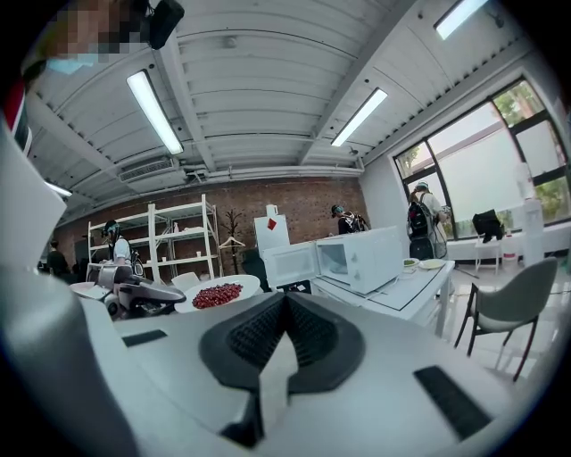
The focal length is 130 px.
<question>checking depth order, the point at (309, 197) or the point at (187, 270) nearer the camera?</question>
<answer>the point at (187, 270)</answer>
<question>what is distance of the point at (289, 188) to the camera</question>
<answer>2.81 meters</answer>
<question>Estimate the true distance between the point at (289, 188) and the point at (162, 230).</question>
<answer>2.69 meters</answer>
